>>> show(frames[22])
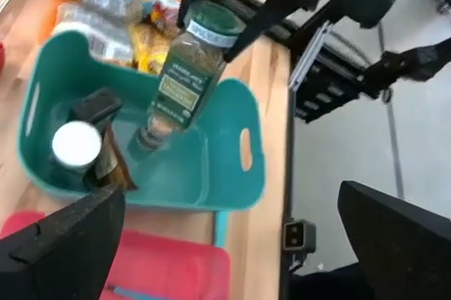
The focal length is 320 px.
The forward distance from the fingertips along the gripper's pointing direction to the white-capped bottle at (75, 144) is 0.193 metres.
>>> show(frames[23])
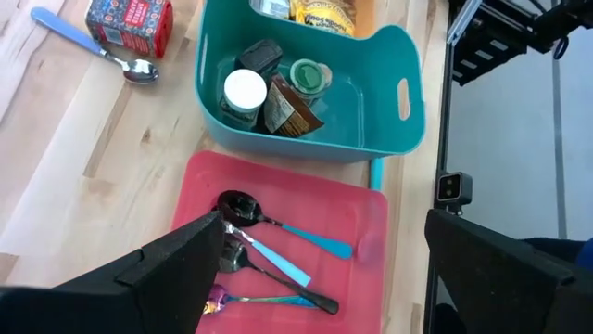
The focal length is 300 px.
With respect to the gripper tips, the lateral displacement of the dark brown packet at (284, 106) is 0.027 metres to the left.
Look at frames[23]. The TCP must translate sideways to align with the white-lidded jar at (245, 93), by 0.068 metres to the left.
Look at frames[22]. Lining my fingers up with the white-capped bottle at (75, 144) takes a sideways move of 0.137 metres to the left.
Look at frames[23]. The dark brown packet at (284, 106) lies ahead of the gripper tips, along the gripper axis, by 0.244 metres.
